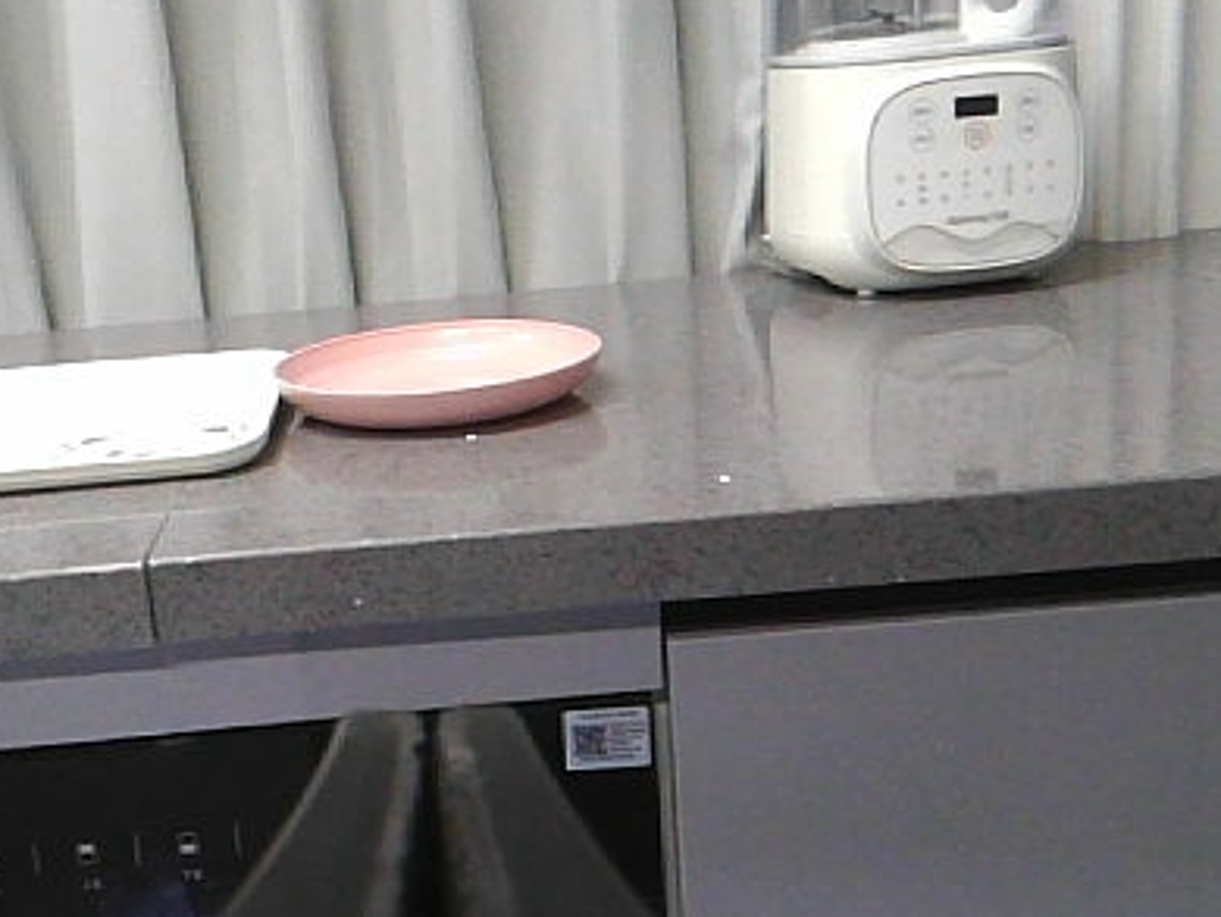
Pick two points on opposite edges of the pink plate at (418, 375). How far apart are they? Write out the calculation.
Actual size ≈ 17.9 cm
Opposite edges: (284, 388), (595, 360)
Size in pixels = √((595 − 284)² + (388 − 360)²) = 312 px
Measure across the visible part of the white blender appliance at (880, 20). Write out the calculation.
Actual size ≈ 21.0 cm
Opposite edges: (774, 20), (1062, 20)
Size in pixels = 1062 − 774 = 288 px
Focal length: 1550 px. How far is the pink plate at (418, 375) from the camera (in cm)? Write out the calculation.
Distance = focal length × actual size / size in pixels = 1550 × 17.9 / 312 = 88.9 cm
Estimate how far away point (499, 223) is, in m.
1.282
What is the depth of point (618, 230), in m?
1.273
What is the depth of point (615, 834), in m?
0.731
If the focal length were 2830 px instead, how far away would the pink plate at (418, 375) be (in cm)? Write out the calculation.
Distance = focal length × actual size / size in pixels = 2830 × 17.9 / 312 = 162.4 cm
